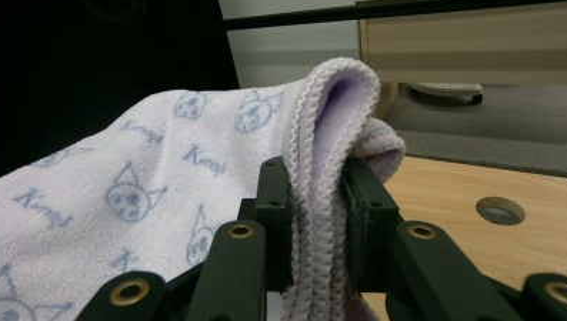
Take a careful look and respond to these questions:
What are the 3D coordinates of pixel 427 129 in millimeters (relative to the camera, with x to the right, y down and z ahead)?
(733, -159, 1570)

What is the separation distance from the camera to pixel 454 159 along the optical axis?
1349 mm

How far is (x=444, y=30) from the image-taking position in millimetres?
1183

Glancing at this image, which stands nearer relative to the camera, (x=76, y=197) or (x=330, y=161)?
(x=330, y=161)

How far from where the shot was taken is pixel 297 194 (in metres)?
0.090

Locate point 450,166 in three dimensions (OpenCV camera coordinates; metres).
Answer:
(0.244, 0.008, 0.451)

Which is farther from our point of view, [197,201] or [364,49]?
[364,49]

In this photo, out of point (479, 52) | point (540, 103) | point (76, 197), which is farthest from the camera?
point (540, 103)

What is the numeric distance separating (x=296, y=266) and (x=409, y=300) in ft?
0.100

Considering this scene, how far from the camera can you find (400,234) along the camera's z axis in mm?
69

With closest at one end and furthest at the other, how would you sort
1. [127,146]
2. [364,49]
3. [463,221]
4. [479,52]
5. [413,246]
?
[413,246] < [127,146] < [463,221] < [479,52] < [364,49]

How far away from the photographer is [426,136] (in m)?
1.520

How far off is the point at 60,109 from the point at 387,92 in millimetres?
1522

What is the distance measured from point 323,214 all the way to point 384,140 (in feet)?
0.112

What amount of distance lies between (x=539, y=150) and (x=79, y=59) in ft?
5.917

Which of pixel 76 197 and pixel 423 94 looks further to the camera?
pixel 423 94

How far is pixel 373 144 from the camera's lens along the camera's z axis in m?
0.102

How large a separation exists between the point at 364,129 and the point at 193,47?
1437mm

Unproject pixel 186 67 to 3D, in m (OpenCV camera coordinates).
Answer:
(-0.441, -0.421, 1.412)

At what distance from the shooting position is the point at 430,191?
0.415 metres

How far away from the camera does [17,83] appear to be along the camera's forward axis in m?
0.918

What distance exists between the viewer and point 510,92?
1.705 metres
